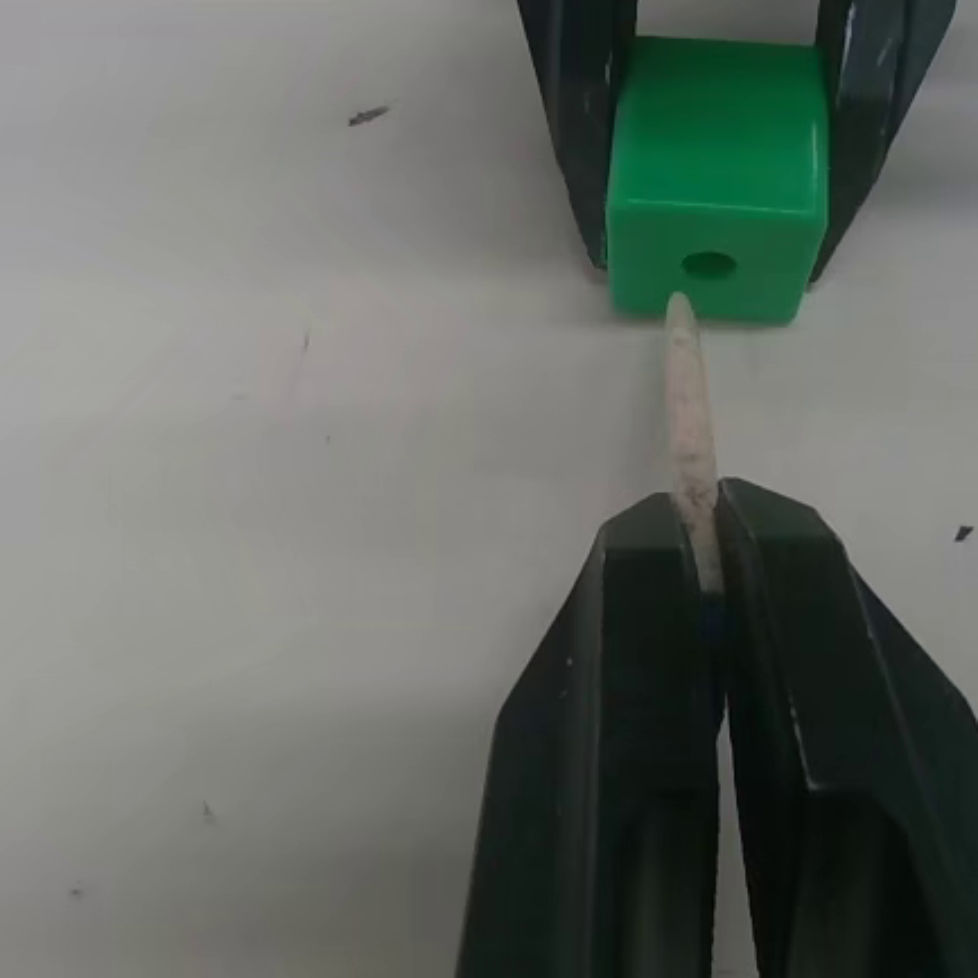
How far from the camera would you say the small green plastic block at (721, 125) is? 4.4 inches
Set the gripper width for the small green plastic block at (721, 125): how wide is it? 1.0 inches
